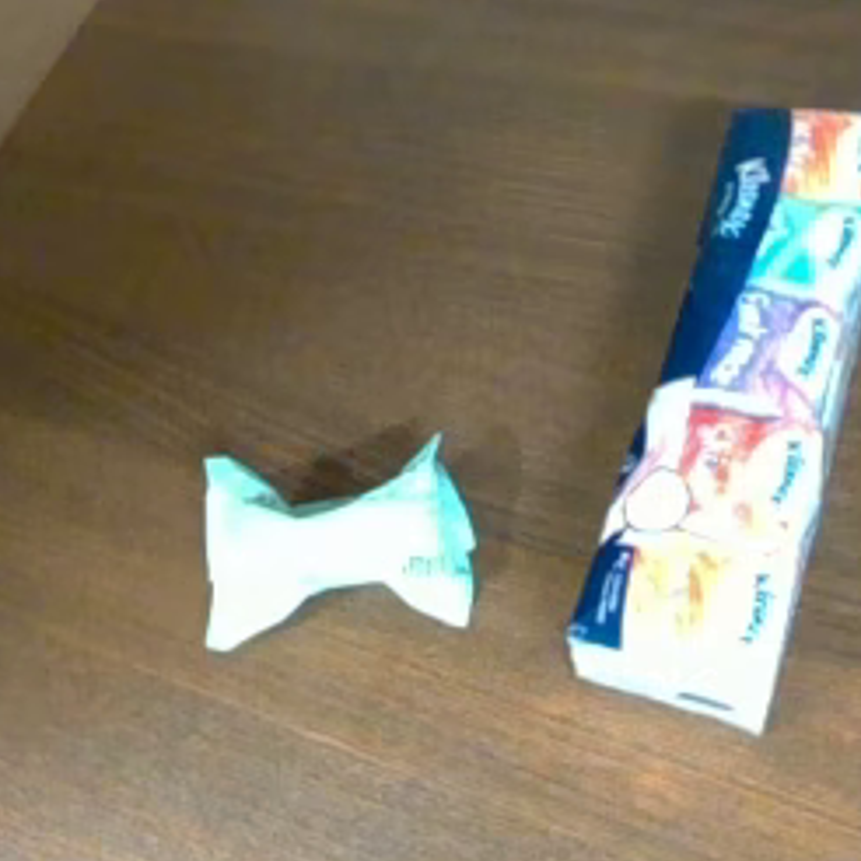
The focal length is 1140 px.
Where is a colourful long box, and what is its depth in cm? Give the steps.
Location: (680, 624)
Endpoints: (662, 384), (839, 429)
Span in the image = sqrt((839 - 662)^2 + (429 - 384)^2) = 183 px
Real span ≈ 6.8 cm
Distance from the camera = focal length * real span / span in the image = 1140 * 6.8 / 183 = 42.4 cm
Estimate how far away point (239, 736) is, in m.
0.487
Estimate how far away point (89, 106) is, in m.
0.724
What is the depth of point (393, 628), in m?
0.493
